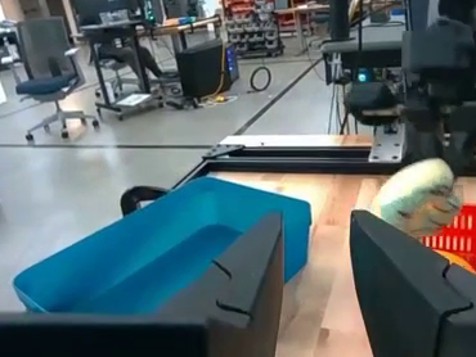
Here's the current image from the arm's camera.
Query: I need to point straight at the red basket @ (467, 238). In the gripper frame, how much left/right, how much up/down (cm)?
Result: 18.1 to the right, then 17.4 down
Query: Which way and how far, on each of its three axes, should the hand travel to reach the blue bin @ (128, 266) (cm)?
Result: 18.9 to the left, then 23.3 down, then 31.1 forward
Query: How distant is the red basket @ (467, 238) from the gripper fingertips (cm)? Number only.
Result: 37.5
